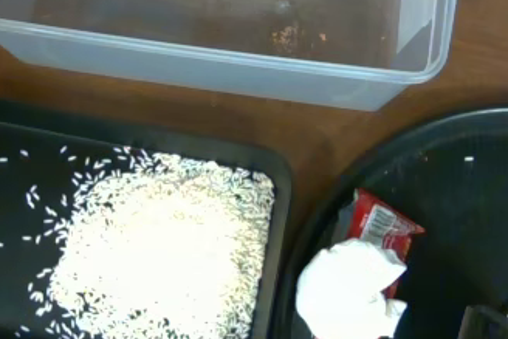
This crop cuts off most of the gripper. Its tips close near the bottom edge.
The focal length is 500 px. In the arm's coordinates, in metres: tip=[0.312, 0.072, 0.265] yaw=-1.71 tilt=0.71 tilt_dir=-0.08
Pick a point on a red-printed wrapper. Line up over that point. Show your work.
Red-printed wrapper: at (369, 220)
Going straight down, the gripper lands at: (232, 299)
Error right in the picture ≈ 0.095 m
Error up in the picture ≈ 0.055 m
Picture right, in the arm's axes = (cos(yaw), sin(yaw)) = (cos(-1.71), sin(-1.71)) = (-0.139, -0.990)
Picture up, in the arm's axes = (-sin(yaw), cos(yaw)) = (0.990, -0.139)
Move = error right · picture right + error up · picture up = 0.095 · (-0.139, -0.990) + 0.055 · (0.990, -0.139) = (0.041, -0.102) m
New position = tip + move = (0.312, 0.072) + (0.041, -0.102) = (0.353, -0.030) m
Distance to move = √(0.041² + (-0.102)²) = 0.110 m
Already lined up (within 0.02 m)? 0.110 ≥ 0.02, so no
